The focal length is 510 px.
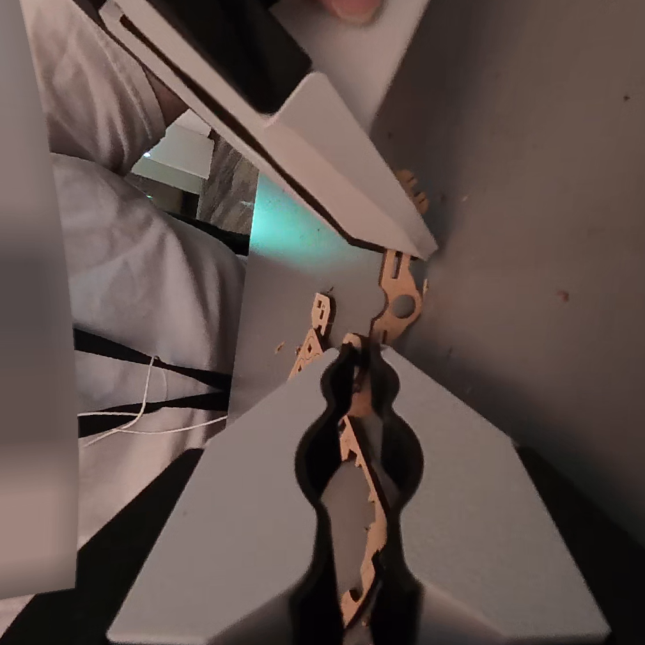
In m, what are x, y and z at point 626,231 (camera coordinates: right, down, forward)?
(0.062, -0.017, 0.102)

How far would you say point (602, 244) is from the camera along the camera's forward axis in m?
0.11

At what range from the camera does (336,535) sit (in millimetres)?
177

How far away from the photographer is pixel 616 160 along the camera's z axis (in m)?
0.11

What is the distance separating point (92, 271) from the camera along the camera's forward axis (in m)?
0.36

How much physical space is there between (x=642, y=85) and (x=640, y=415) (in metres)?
0.07

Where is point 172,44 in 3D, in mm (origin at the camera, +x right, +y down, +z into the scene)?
(-29, -54, 117)

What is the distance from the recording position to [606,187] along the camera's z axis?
11.0cm

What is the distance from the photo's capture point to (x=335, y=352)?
0.417 feet

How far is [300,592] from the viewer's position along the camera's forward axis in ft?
0.22

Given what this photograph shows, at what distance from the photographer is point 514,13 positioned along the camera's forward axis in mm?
154

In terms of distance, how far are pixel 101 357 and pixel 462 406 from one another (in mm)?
300

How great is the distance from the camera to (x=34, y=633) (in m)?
0.06

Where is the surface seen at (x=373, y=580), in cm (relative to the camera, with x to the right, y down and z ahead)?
(1.5, 7.8, 14.3)
